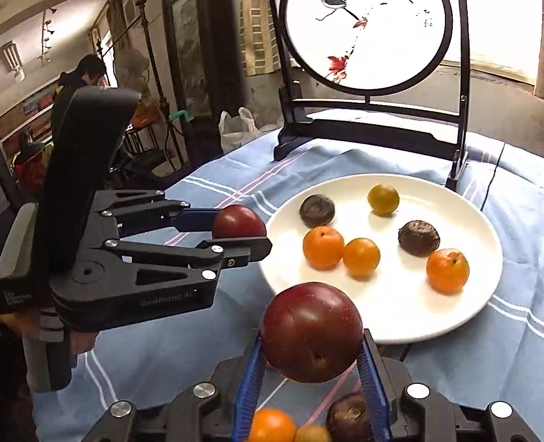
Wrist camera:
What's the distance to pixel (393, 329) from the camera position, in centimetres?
20.7 centimetres.
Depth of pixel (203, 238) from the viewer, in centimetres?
Looks like 37.5 centimetres.
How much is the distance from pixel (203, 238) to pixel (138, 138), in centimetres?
Straight line: 323.5 centimetres.
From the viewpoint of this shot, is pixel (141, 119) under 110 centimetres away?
No
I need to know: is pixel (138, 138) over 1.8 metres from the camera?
Yes
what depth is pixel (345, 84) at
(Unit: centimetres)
46.0 centimetres.
